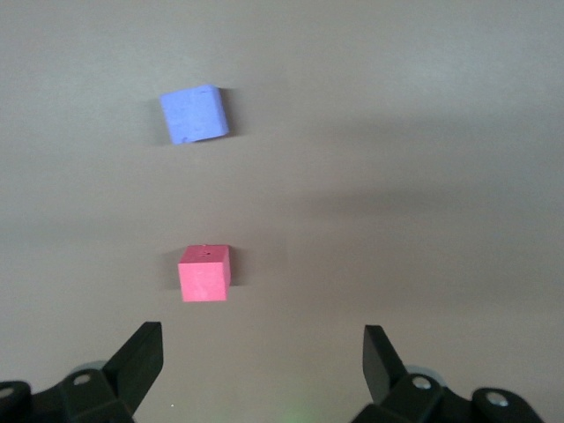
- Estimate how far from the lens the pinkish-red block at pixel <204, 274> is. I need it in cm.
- about 46.3 centimeters
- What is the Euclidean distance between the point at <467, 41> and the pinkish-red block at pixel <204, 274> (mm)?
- about 463 millimeters
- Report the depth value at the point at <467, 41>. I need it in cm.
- about 44.1 centimeters
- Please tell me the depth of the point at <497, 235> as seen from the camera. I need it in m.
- about 0.528 meters
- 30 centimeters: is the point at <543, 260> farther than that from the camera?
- yes
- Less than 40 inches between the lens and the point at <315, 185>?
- yes
